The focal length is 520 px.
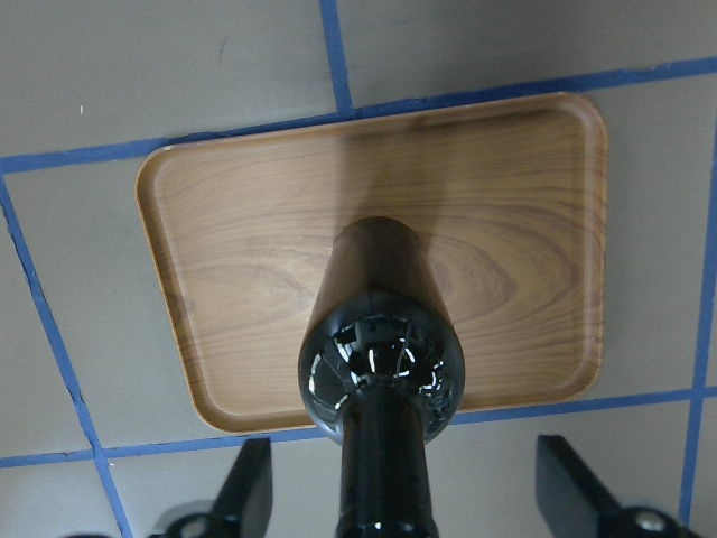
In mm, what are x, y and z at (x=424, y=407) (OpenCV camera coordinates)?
(23, 51, 195)

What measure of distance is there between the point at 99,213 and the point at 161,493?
244mm

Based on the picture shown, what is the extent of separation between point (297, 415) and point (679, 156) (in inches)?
12.99

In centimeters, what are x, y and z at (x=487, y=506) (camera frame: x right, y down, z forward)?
(10.8, 20.0, 44.3)

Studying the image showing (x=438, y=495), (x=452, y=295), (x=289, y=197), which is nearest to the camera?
(x=289, y=197)

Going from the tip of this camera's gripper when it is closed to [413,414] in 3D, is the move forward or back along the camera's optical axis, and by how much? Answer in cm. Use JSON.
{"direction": "forward", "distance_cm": 2.4}

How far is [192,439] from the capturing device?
422 mm

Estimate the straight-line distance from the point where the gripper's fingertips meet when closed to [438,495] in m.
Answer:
0.314

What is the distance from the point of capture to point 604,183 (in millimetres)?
345

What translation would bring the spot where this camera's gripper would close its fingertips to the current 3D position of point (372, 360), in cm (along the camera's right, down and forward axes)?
(-0.8, -2.4, 3.7)

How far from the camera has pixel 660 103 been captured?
33.1cm

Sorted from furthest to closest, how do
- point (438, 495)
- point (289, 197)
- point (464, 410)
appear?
point (438, 495) → point (464, 410) → point (289, 197)

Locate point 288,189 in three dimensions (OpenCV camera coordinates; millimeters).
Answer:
(-49, -55, 351)

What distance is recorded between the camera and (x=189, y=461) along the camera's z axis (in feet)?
1.408

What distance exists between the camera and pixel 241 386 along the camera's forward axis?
0.403 meters

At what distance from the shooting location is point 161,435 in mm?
421

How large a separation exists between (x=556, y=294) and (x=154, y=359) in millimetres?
304

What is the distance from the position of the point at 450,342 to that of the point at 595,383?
246 millimetres

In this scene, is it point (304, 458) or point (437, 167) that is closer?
point (437, 167)

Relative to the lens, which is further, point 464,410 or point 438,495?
point 438,495

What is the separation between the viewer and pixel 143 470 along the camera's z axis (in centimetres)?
43.3

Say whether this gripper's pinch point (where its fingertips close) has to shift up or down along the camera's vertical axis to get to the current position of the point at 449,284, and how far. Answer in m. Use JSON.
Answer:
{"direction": "up", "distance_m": 0.048}

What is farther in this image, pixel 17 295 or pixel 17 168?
pixel 17 295

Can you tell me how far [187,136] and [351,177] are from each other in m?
0.110

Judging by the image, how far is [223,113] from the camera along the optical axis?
0.335 meters

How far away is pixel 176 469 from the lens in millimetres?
433

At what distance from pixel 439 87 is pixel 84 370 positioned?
13.15 inches
